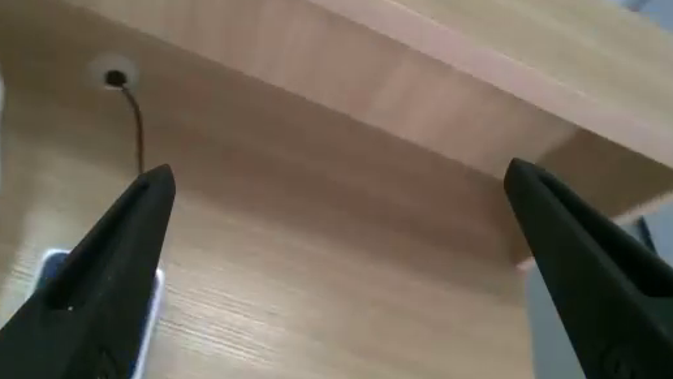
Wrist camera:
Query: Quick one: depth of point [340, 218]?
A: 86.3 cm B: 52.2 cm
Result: B: 52.2 cm
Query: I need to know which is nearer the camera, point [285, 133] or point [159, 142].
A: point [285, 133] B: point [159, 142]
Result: B: point [159, 142]
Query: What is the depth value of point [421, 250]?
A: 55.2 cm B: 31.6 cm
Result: A: 55.2 cm
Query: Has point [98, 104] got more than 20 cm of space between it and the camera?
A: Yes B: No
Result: A: Yes
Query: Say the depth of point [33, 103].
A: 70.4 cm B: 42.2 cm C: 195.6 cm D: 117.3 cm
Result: B: 42.2 cm
